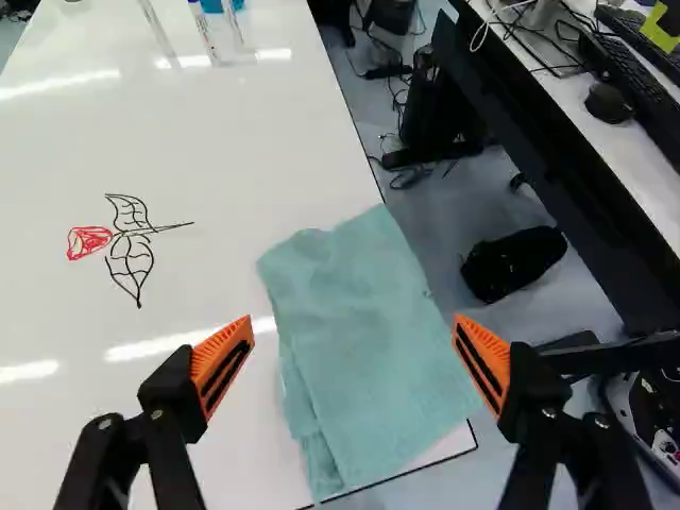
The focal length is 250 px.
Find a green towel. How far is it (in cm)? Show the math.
Pixel: (376, 383)
Opposite edges: (320, 231), (402, 466)
Size in pixels = √((402 - 320)² + (466 - 231)²) = 249 px
True size ≈ 22.8 cm
Depth = focal length × true size / size in pixels = 250 × 22.8 / 249 = 22.9 cm
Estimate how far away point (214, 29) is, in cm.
48.8
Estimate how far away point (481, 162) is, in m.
1.436
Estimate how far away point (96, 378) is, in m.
0.242
